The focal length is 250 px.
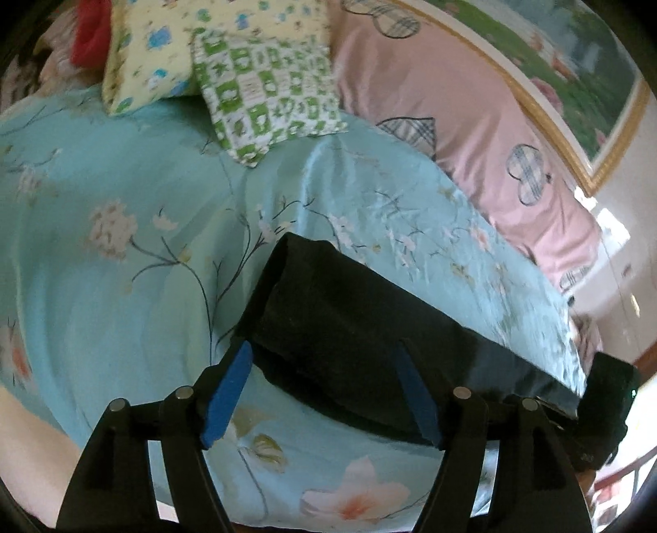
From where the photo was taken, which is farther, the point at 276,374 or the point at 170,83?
the point at 170,83

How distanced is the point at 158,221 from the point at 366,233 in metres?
0.262

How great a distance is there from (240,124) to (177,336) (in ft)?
0.975

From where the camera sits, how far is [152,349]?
0.142 meters

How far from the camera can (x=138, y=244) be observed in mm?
175

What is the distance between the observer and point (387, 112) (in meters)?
0.547

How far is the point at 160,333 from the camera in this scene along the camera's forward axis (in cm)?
15.1

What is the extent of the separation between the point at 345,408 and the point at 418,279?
0.755 feet

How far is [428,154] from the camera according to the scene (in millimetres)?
599

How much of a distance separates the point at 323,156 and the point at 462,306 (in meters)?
0.354

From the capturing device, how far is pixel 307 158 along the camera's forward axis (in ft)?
1.281

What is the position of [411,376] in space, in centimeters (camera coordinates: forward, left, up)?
(8.8, -3.4, -3.9)

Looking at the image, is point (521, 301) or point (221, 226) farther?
point (521, 301)

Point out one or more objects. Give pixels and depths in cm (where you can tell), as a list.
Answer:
- black pants (361, 345)
- blue flowery bed cover (123, 287): 15.0 cm

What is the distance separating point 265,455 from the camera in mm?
138

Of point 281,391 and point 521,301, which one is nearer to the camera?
point 281,391

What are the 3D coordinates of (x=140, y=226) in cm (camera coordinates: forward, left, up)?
(18.4, 16.8, 4.5)

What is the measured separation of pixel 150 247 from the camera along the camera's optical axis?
0.180 m
